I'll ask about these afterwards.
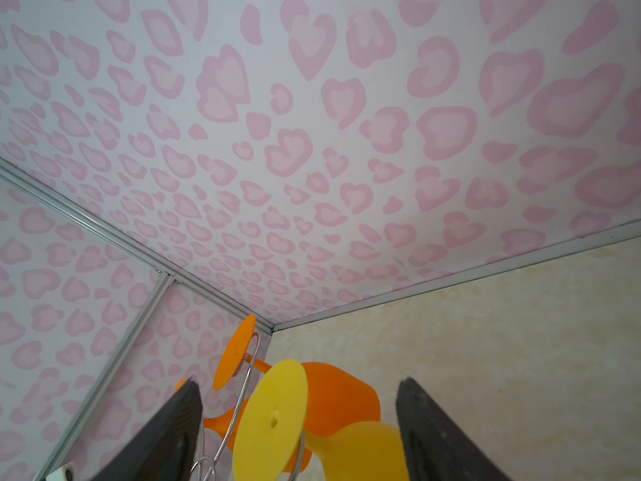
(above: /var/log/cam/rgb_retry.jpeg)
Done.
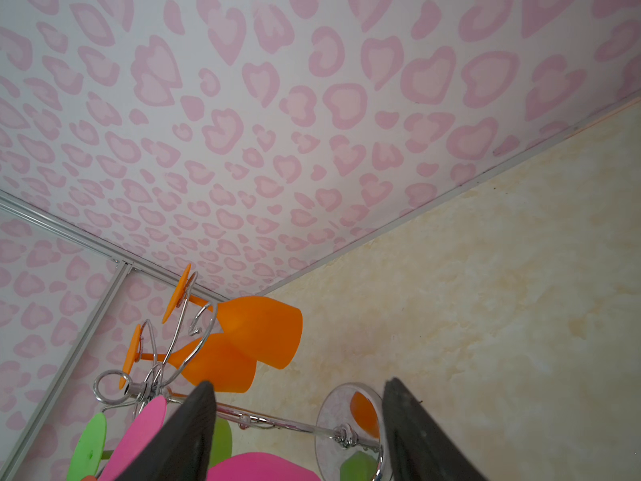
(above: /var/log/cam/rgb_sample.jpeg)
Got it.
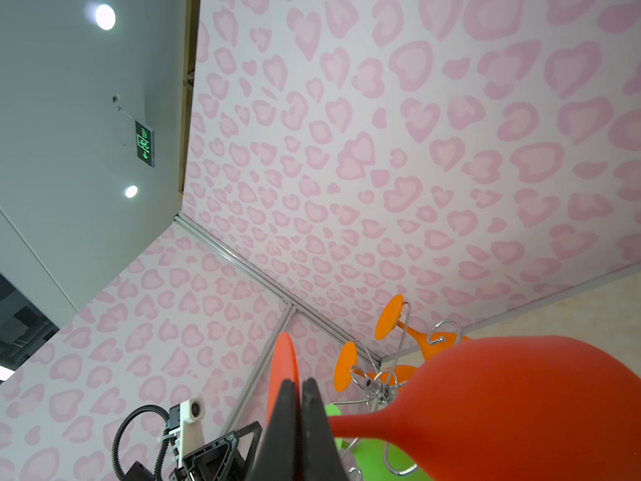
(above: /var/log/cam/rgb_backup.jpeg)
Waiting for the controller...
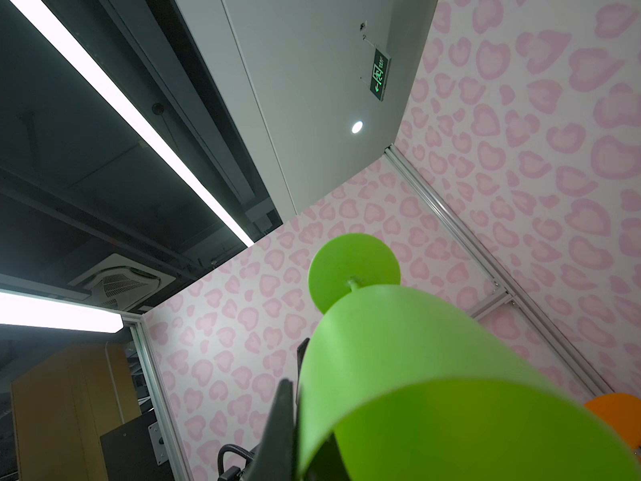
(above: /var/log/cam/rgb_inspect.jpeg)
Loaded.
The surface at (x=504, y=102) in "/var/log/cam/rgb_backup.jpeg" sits 465 millimetres from the camera.
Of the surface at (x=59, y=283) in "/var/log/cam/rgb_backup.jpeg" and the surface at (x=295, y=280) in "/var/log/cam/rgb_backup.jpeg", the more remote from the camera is the surface at (x=59, y=283) in "/var/log/cam/rgb_backup.jpeg".
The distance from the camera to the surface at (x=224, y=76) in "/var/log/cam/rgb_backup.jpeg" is 621 millimetres.
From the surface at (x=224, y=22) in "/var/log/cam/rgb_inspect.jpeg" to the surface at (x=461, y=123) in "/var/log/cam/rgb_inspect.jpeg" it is 1346 millimetres.
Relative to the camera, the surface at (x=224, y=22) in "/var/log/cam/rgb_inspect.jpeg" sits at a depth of 1370 millimetres.
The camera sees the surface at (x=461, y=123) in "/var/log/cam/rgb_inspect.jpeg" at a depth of 699 millimetres.
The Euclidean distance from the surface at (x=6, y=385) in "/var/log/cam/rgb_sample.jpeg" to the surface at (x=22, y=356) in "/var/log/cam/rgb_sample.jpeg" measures 60 millimetres.
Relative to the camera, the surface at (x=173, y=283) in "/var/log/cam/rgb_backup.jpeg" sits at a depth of 895 millimetres.
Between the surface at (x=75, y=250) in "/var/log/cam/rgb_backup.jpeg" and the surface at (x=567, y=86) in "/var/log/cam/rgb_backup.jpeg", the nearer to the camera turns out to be the surface at (x=567, y=86) in "/var/log/cam/rgb_backup.jpeg".
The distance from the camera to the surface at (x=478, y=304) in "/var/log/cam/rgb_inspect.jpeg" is 798 millimetres.
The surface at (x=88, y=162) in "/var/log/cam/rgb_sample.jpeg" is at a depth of 568 millimetres.
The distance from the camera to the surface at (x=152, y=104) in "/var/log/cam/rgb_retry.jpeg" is 435 millimetres.
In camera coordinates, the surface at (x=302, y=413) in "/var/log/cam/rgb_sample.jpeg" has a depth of 525 millimetres.
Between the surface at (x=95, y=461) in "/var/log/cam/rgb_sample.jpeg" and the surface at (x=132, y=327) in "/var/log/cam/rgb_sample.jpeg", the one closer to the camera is the surface at (x=95, y=461) in "/var/log/cam/rgb_sample.jpeg".
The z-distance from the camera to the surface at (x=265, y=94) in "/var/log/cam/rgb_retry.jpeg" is 384 millimetres.
